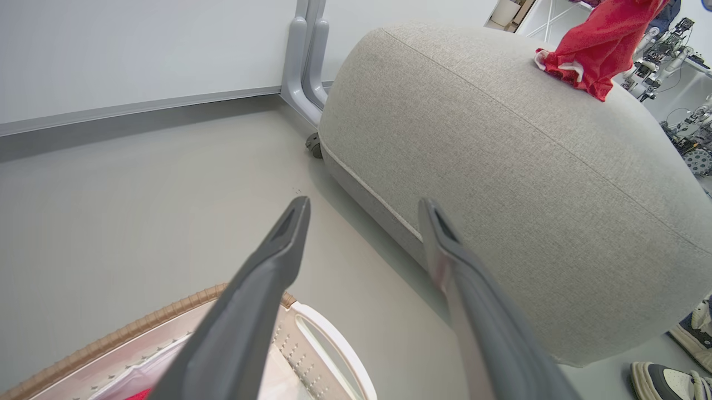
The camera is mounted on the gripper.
(1) Which is farther from the spot the photo was taken from, the point at (89, 143) or the point at (145, 283)? Format: JSON
Solution: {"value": "point at (89, 143)"}
(2) how far is it the point at (89, 143) to the point at (599, 135)
Measure in inches. Format: JSON
Solution: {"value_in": 31.9}
(3) distance camera the point at (518, 110)
Measure in inches. Format: JSON
Solution: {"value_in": 12.6}
(4) Depth ordering question: the point at (426, 55) in front of the point at (317, 190) relative to the camera? Format: JSON
Solution: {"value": true}
(5) So how far away from us is the point at (330, 190) in this picture? Measure in inches. Format: JSON
Solution: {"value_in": 24.0}
(6) Using depth, how far is the point at (426, 55) from the point at (518, 110)? Measure in inches. Format: JSON
Solution: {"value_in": 5.6}
